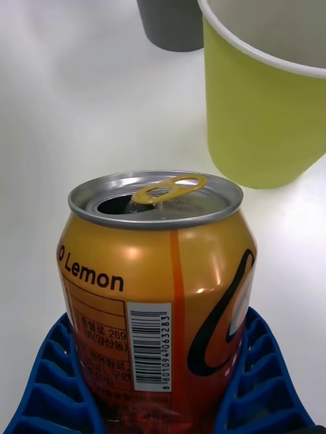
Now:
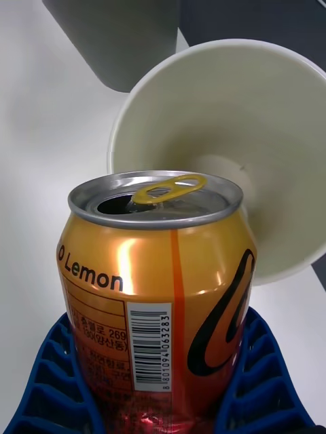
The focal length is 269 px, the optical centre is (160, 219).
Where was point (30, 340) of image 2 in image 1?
[42, 284]
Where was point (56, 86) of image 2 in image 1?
[108, 47]
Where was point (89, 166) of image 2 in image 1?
[133, 112]
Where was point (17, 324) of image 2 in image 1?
[29, 264]
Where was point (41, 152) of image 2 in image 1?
[85, 98]
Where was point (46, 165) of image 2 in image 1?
[88, 110]
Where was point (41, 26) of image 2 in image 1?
[100, 5]
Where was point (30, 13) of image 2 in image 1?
out of view
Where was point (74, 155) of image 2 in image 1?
[118, 103]
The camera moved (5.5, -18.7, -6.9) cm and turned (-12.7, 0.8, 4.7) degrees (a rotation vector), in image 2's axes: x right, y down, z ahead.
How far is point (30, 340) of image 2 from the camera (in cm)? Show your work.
Match in image 1: (42, 284)
Lens distortion: small
Without the rotation = (42, 284) rotated by (12.7, -0.8, -4.7) degrees = (45, 233)
Shift in y = 233 − 340 = -107 px
Pixels from centre = 233 − 219 = 14 px
Depth = (focal length × move down − pixels from centre × move ahead) ÷ shift = (269 × (-18.7) − 14 × (-6.9)) ÷ (-107) = (-5030.3 − (-96.6)) ÷ (-107) = -4933.7 ÷ (-107) = 46.1 cm
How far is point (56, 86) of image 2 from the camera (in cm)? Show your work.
Match in image 1: (108, 47)
Lens distortion: small
Without the rotation = (108, 47) rotated by (12.7, -0.8, -4.7) degrees = (74, -47)
Shift in y = -47 − 86 = -133 px
Pixels from centre = -47 − 219 = -266 px
Depth = (focal length × move down − pixels from centre × move ahead) ÷ shift = (269 × (-18.7) − (-266) × (-6.9)) ÷ (-133) = (-5030.3 − 1835.4) ÷ (-133) = -6865.7 ÷ (-133) = 51.6 cm
